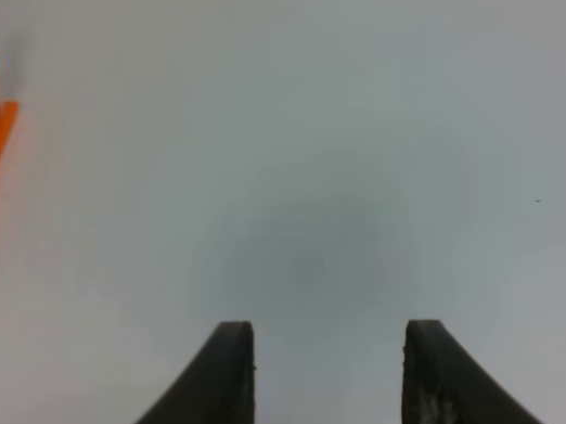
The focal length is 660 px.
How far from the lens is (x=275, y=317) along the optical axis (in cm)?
42.7

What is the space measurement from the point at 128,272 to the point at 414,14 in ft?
1.19

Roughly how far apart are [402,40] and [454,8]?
0.232ft

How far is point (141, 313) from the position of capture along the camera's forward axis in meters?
0.44

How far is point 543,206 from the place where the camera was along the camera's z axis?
0.47m

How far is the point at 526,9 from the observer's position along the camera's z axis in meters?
0.61

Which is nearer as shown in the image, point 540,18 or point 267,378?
point 267,378

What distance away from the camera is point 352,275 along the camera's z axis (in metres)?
0.44

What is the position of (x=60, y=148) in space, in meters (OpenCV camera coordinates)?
(-0.179, -0.052, 0.541)

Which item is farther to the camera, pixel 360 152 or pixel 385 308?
pixel 360 152

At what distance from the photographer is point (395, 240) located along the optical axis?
457 millimetres

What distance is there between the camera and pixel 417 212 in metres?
0.47

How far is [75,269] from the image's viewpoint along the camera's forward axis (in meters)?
0.46

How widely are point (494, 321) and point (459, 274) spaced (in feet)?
0.13

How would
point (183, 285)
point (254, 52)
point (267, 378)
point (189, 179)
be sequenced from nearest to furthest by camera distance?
1. point (267, 378)
2. point (183, 285)
3. point (189, 179)
4. point (254, 52)

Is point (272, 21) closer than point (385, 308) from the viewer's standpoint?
No

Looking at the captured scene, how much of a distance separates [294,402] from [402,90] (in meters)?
0.29

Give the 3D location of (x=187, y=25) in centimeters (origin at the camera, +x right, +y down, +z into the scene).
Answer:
(-9.2, -17.9, 63.6)

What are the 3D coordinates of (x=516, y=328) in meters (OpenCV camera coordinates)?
(0.145, 0.072, 0.408)

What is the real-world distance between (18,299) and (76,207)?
8.1 centimetres

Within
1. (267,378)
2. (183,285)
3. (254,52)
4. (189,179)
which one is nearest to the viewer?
(267,378)

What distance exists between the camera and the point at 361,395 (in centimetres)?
38.9

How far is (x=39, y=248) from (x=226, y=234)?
13.2cm
